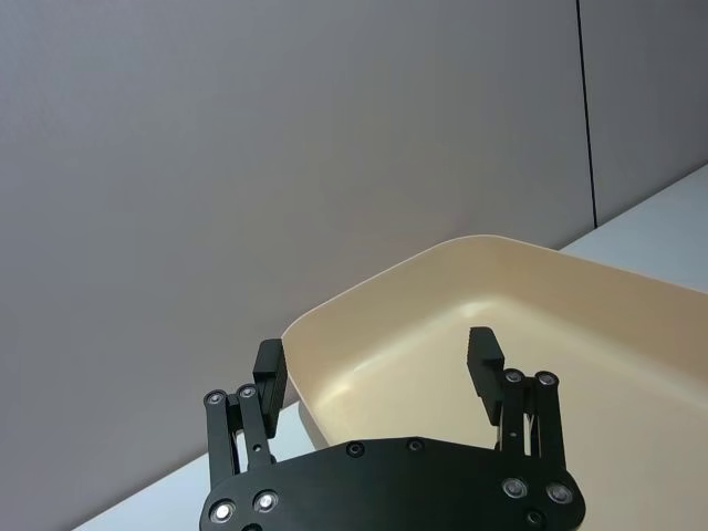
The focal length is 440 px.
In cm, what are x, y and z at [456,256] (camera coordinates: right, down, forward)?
(10.6, -1.2, 44.6)

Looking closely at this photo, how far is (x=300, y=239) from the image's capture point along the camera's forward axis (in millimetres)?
375

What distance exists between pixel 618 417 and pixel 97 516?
1.290ft

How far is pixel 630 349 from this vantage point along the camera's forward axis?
337 millimetres

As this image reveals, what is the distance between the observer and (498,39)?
0.421m

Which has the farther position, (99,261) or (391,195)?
(391,195)

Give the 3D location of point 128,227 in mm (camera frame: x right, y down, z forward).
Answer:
(-159, -28, 306)

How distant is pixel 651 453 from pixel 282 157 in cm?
32.9

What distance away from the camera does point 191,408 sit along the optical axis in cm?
36.8

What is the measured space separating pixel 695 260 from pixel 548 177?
0.569ft

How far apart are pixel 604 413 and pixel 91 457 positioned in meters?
0.388

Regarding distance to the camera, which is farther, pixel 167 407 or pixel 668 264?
pixel 668 264

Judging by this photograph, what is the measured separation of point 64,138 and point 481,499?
0.308 meters

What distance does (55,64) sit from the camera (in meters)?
0.264

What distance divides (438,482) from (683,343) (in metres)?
0.286

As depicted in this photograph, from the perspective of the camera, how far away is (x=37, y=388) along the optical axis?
30.5cm

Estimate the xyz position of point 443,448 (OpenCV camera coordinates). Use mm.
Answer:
(24, 49, 116)

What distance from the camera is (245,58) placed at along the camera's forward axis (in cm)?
31.5

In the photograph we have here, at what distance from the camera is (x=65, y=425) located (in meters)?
0.321

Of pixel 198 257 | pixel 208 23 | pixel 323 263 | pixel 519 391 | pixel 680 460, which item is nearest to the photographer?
pixel 519 391

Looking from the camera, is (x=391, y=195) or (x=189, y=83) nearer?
(x=189, y=83)

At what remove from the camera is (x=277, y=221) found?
360mm

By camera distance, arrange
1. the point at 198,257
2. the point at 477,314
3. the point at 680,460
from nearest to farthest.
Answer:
the point at 680,460 < the point at 198,257 < the point at 477,314
